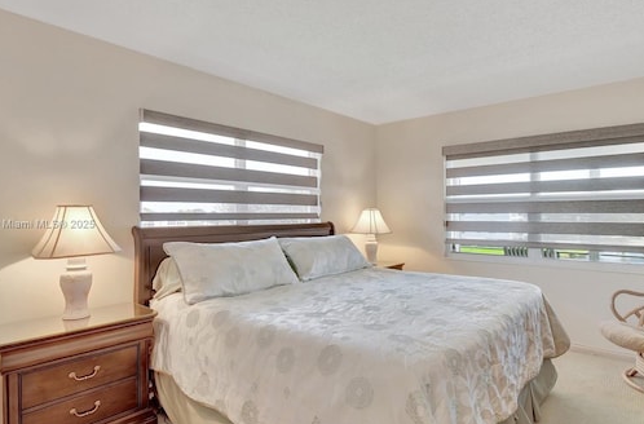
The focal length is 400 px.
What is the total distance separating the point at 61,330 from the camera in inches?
81.0

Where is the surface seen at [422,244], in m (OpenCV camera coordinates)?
(1.16, 0.38, 4.52)

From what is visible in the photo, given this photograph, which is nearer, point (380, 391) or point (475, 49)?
point (380, 391)

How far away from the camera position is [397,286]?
275 cm

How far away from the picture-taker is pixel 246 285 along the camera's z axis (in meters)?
2.61

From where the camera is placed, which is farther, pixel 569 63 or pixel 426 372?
pixel 569 63

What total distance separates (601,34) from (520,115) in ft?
4.58

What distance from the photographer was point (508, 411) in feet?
5.70

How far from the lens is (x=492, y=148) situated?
3.95 m

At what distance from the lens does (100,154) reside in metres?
2.68

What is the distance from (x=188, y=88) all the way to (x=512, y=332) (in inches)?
110

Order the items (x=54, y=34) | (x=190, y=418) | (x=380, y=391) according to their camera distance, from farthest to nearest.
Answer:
(x=54, y=34) > (x=190, y=418) > (x=380, y=391)

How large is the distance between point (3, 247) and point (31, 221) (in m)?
0.19

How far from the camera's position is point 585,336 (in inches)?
135

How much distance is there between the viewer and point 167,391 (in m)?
2.37

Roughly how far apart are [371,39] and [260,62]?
0.89 meters

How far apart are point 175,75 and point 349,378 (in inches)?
102

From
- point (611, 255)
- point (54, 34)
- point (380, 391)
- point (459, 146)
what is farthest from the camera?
point (459, 146)

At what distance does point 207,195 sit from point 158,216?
1.40 feet

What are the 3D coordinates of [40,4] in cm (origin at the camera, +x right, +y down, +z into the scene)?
(-151, -112, 228)

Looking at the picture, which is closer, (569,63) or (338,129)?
(569,63)

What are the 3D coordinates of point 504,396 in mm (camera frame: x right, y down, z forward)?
(842, 846, 1756)

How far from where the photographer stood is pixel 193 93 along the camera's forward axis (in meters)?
3.16
